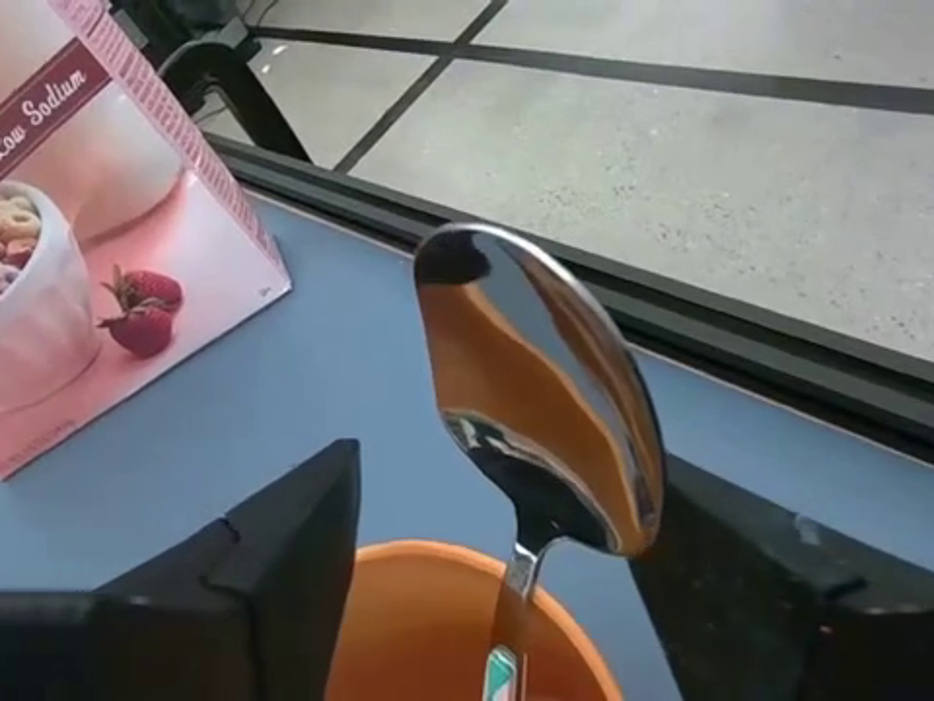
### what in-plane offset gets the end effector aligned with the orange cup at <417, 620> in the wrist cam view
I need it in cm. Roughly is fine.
1cm to the left and 4cm down.

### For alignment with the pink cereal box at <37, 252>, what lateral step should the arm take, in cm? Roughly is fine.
17cm to the left.

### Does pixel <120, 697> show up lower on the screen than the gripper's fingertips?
Yes.

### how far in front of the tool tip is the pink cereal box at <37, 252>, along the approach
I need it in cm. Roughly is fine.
16cm.

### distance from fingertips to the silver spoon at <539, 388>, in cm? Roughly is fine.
4cm.

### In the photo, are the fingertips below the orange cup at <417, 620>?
No.

